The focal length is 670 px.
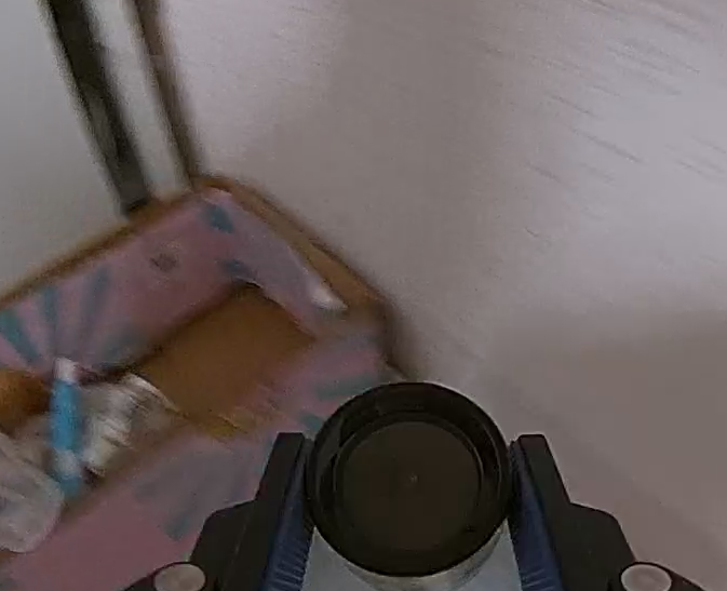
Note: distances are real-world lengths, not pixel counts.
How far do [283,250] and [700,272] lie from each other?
276mm

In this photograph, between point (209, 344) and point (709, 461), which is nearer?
point (709, 461)

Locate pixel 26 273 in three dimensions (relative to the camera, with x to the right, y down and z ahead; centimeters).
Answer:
(-23.0, -1.4, 41.1)

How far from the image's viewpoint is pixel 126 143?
409 millimetres

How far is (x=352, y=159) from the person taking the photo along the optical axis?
28.6 cm

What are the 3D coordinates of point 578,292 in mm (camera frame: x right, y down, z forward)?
(69, -1, 206)

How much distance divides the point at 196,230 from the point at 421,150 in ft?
0.75

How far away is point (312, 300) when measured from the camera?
39.1cm

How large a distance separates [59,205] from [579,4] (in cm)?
36.3

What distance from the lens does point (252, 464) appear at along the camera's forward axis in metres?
0.32

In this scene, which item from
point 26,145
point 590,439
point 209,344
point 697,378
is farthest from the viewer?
point 209,344

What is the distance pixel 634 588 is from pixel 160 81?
1.331ft

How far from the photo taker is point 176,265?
1.405 ft

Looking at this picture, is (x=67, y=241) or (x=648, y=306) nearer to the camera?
(x=648, y=306)

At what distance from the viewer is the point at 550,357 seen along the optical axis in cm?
23.9

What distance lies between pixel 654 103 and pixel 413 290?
177 millimetres

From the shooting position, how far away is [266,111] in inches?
12.92

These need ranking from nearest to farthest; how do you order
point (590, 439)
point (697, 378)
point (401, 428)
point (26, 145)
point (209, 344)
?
point (401, 428), point (697, 378), point (590, 439), point (26, 145), point (209, 344)

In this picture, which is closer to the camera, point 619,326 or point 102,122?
point 619,326

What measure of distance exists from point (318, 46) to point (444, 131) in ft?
0.25

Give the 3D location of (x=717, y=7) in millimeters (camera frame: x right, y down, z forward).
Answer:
(71, -59, 111)

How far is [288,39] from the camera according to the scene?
0.898 ft

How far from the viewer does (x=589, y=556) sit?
0.08m
